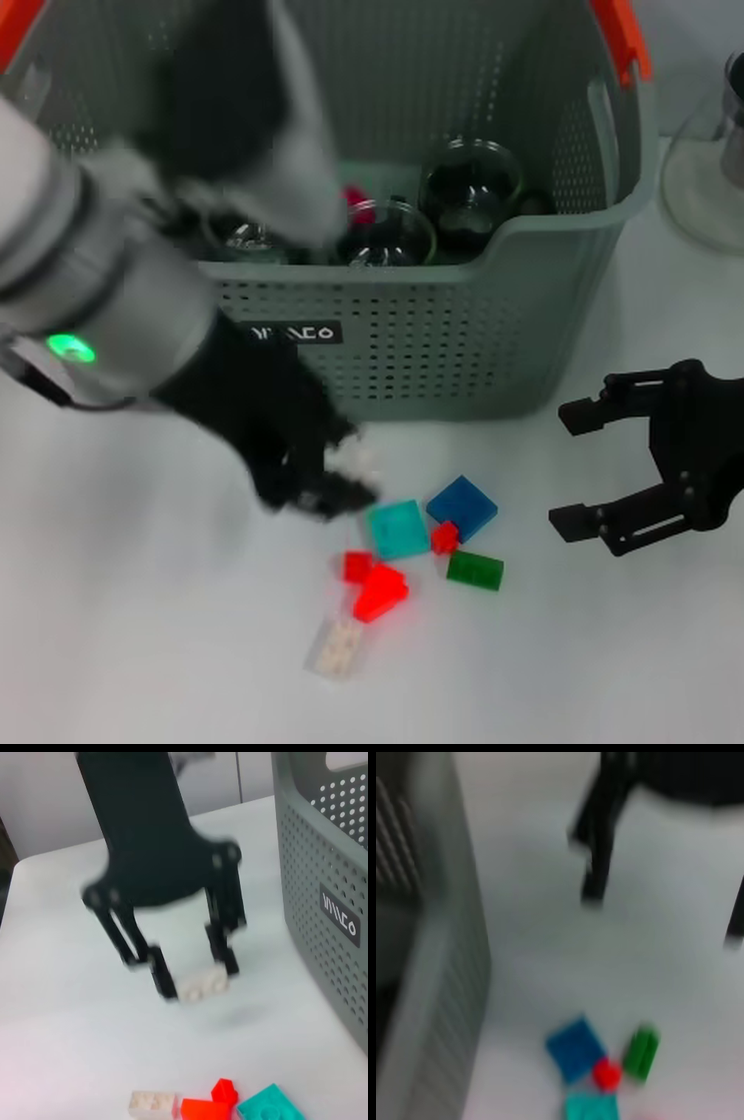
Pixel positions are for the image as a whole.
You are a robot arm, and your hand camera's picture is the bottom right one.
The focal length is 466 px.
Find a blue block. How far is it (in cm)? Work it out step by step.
Location: (573, 1046)
Endpoints: (562, 1028), (589, 1073)
Size in the image = sqrt((589 - 562)^2 + (1073 - 1028)^2) = 52 px
Real size ≈ 3.5 cm
Depth = focal length * real size / size in the image = 466 * 3.5 / 52 = 31.4 cm
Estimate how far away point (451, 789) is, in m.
0.154
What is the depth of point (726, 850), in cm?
39.8
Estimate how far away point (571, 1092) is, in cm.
30.2
